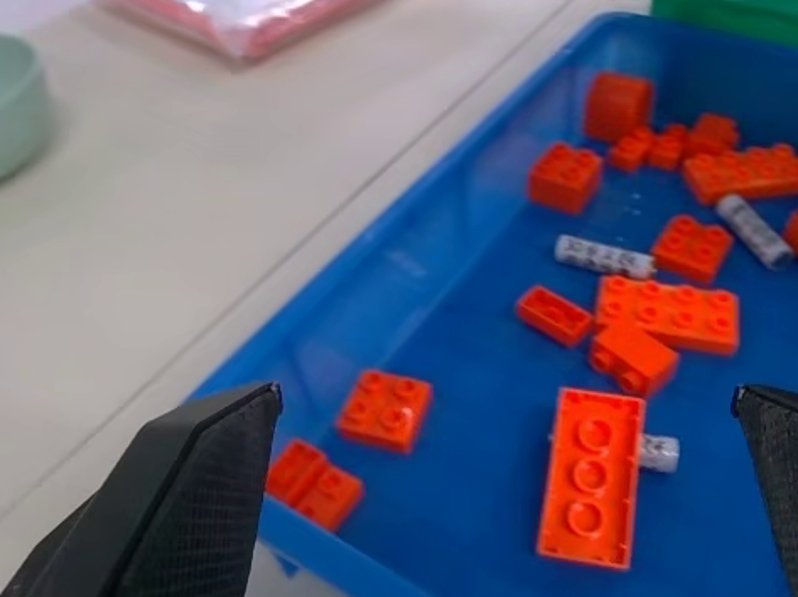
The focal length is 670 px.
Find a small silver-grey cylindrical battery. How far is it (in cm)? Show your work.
Pixel: (738, 213)
Edge pixels: (723, 199), (786, 265)
Span in the image = √((786 - 723)² + (265 - 199)²) = 91 px
True span ≈ 4.6 cm
Depth = focal length · true span / span in the image = 670 · 4.6 / 91 = 33.9 cm
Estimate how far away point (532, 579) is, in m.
0.228
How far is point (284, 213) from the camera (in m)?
0.373
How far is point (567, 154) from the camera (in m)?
0.356
